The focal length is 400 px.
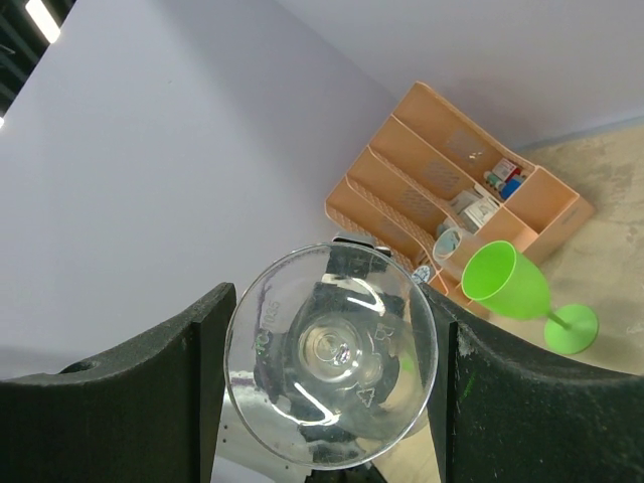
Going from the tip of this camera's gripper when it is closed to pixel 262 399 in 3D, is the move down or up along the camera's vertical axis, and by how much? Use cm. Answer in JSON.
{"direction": "down", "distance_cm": 3.2}

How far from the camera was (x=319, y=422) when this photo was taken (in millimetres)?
121

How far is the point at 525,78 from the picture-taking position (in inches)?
27.84

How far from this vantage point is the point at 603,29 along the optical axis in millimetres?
550

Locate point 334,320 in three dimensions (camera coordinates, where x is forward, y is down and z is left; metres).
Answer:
(0.132, 0.024, -0.002)

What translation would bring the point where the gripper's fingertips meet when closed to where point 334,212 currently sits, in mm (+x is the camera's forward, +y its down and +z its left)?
(730, -91, -14)

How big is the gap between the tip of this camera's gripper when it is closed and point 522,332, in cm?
54.3

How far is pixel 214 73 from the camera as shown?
0.841 meters

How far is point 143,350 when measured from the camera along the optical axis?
82 millimetres

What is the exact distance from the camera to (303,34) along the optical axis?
2.924 ft

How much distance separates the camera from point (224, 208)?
0.865 meters

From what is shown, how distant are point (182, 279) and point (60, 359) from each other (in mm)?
286

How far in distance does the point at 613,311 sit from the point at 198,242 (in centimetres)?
74.0

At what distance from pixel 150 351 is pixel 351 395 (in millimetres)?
66

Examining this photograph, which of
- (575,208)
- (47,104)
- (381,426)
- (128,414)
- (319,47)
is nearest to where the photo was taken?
(128,414)

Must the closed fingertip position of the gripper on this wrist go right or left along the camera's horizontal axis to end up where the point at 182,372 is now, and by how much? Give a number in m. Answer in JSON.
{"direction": "left", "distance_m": 0.031}

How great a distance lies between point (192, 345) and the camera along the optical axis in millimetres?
93

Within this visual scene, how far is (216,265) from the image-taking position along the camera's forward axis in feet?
2.843

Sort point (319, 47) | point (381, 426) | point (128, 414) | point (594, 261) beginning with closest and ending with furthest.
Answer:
point (128, 414)
point (381, 426)
point (594, 261)
point (319, 47)

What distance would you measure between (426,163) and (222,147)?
0.444m

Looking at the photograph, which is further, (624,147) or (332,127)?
(332,127)

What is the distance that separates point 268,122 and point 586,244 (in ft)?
2.157

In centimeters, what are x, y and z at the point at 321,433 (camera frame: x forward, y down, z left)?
(11.9, 5.6, 0.2)

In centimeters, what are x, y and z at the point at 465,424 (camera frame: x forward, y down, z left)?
(8.7, 3.9, -3.0)

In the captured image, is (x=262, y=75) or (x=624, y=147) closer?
(x=624, y=147)

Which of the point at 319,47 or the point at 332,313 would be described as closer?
the point at 332,313

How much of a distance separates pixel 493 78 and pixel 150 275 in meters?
0.794
